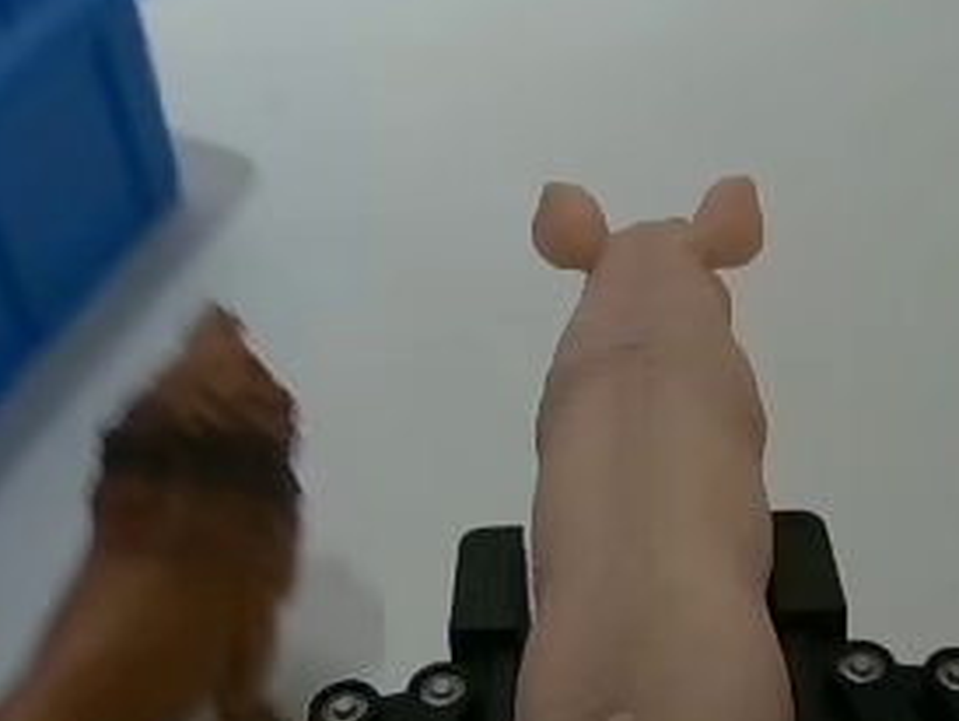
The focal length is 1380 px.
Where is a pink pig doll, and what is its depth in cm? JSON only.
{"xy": [645, 428], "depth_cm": 15.6}
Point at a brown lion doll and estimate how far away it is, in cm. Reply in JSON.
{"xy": [138, 673], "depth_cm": 19.8}
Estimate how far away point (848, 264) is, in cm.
33.1
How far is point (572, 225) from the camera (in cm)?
18.6
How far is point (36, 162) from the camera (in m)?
0.294
